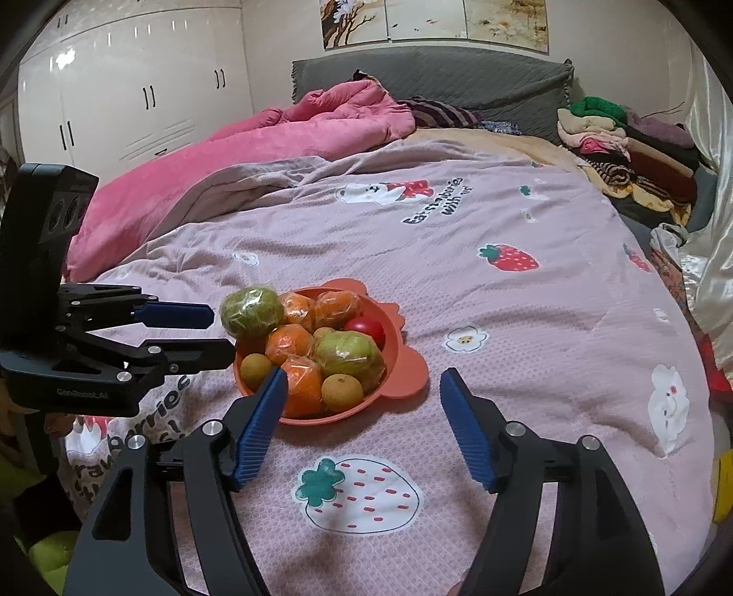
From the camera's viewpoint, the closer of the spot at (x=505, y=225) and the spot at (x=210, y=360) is the spot at (x=210, y=360).
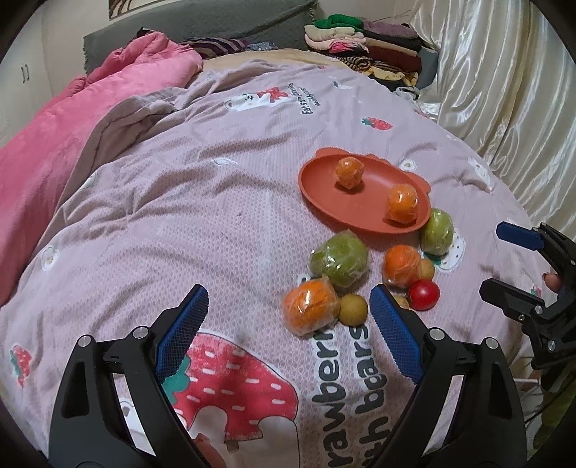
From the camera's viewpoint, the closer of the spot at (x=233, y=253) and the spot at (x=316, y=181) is the spot at (x=233, y=253).
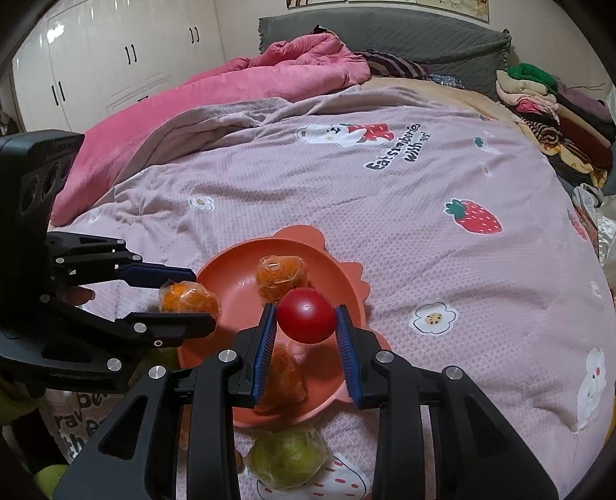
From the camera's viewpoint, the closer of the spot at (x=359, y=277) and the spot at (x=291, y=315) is the spot at (x=291, y=315).
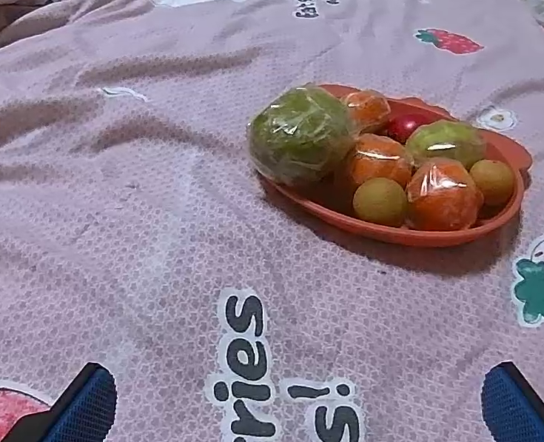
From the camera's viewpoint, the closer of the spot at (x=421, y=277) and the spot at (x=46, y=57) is the spot at (x=421, y=277).
